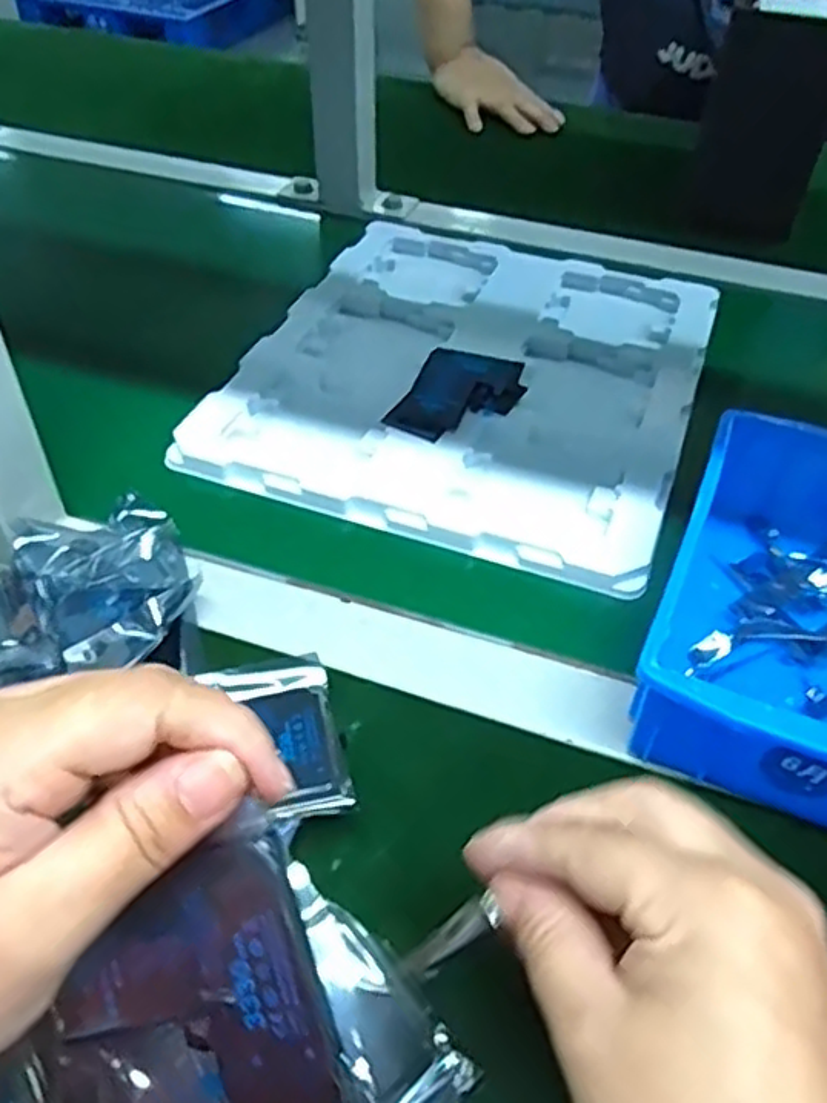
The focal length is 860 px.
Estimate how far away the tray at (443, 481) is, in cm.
56.4
